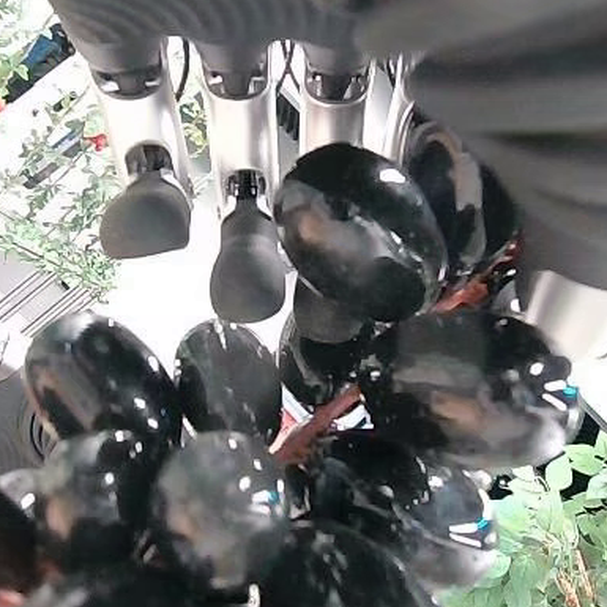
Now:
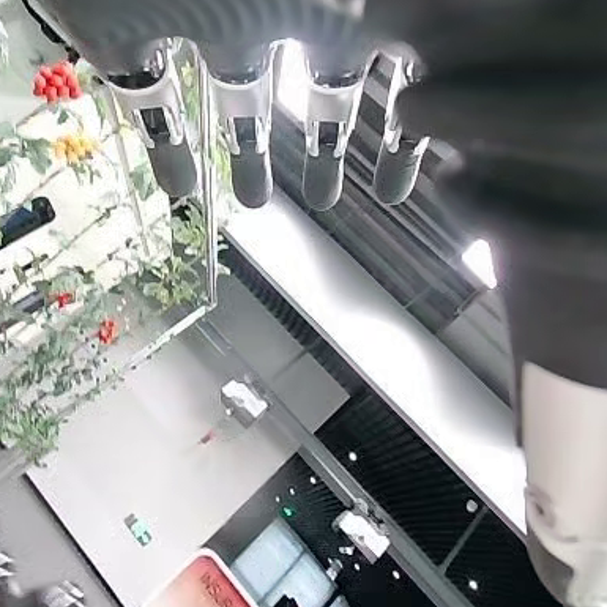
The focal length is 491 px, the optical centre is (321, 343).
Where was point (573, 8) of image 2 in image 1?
on the gripper
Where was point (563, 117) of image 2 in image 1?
on the gripper
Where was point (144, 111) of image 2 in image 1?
moved
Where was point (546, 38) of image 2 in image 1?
on the gripper
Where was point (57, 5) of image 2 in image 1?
on the gripper
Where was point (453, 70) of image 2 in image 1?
on the gripper
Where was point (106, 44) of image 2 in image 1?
on the gripper
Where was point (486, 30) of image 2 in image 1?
on the gripper
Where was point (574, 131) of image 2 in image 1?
on the gripper
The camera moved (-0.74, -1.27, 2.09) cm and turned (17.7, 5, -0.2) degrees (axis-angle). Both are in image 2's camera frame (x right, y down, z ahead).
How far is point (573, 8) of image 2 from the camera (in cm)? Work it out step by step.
In image 1: it moves with the camera, so can't triangulate
Estimated depth: about 4.5 cm
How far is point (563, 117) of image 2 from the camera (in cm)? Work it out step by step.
In image 1: it moves with the camera, so can't triangulate
Estimated depth: about 5.2 cm
